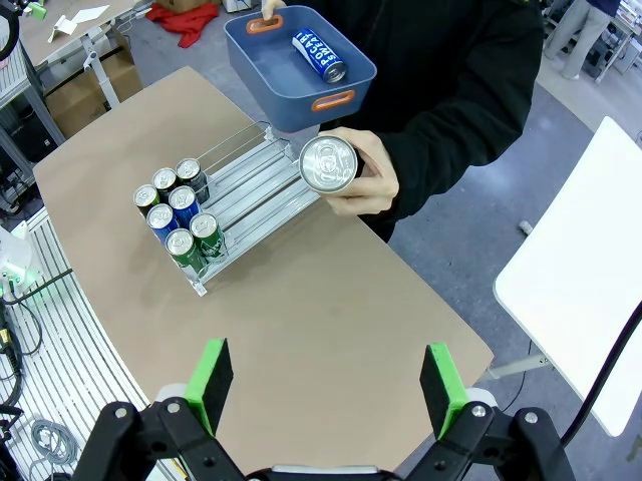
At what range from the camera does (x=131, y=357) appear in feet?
2.120

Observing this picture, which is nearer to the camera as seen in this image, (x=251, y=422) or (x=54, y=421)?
(x=251, y=422)

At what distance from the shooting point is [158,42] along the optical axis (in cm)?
234.9

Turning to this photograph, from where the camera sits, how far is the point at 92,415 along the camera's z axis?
696 millimetres

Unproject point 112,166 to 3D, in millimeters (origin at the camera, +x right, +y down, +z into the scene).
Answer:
(-547, -222, 829)

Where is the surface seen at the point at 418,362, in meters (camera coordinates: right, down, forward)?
(0.199, 0.224, 0.683)

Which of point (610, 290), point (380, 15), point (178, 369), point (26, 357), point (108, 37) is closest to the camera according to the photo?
point (380, 15)

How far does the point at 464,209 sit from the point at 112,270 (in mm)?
1772

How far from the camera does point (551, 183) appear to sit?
2.046 meters

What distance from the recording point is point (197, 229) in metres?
0.616

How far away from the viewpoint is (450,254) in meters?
1.798

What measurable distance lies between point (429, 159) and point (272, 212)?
39.9 cm

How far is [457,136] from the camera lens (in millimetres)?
534

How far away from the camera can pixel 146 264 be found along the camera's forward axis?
730mm

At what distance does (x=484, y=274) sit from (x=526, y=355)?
0.492 metres

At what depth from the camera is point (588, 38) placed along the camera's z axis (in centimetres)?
213.2

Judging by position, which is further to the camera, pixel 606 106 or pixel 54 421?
pixel 606 106

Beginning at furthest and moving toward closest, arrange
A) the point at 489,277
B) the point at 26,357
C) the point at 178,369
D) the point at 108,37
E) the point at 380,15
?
the point at 108,37 → the point at 489,277 → the point at 26,357 → the point at 178,369 → the point at 380,15

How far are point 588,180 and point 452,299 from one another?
930mm

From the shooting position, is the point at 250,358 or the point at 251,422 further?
the point at 250,358

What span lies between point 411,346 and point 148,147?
80.7 cm

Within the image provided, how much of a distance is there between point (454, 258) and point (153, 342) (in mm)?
1544

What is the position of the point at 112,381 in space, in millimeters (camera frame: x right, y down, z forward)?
(-503, 318, 738)
